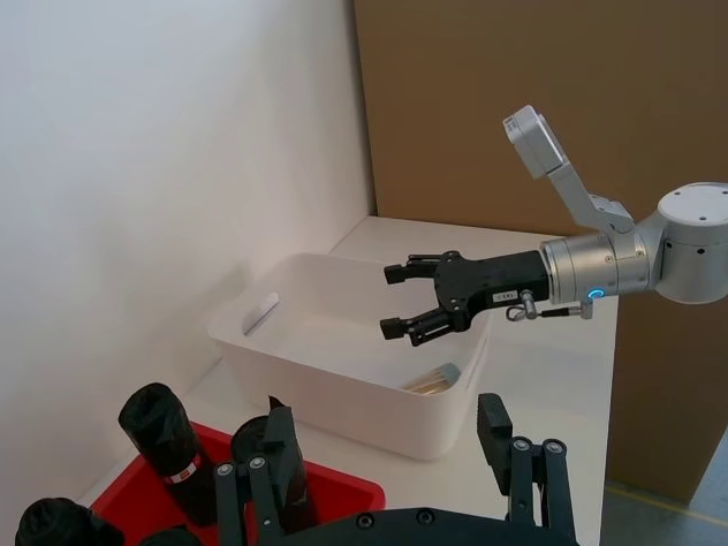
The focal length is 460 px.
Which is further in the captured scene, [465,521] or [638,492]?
[638,492]

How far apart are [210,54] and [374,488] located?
20.38 inches

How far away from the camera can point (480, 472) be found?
0.451 meters

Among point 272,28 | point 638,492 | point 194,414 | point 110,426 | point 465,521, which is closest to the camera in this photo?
point 465,521

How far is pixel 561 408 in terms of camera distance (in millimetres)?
506

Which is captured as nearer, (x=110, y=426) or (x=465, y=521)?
(x=465, y=521)

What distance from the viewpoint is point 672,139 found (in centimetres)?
66.6

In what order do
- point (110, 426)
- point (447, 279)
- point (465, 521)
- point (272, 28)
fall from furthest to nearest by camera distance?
point (272, 28)
point (110, 426)
point (447, 279)
point (465, 521)

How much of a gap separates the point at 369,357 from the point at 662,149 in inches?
21.40

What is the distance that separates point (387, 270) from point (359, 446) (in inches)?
7.67

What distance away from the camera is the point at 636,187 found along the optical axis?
72.1 cm

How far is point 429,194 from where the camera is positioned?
891 millimetres

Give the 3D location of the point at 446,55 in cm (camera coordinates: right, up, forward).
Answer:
(13.7, 36.3, 74.8)

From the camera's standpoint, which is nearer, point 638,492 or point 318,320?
point 318,320

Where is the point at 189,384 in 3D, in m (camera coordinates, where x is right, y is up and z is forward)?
(-0.231, -0.147, 0.604)

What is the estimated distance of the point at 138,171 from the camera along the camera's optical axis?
0.491 m

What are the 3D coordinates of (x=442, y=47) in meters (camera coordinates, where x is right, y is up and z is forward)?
(0.131, 0.374, 0.744)

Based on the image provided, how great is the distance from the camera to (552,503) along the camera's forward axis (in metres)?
0.143

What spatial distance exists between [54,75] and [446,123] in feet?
1.947

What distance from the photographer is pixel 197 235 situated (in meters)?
0.577

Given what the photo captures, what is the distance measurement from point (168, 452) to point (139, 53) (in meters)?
0.396

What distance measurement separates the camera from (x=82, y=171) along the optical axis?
17.14 inches

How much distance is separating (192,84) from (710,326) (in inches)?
36.86
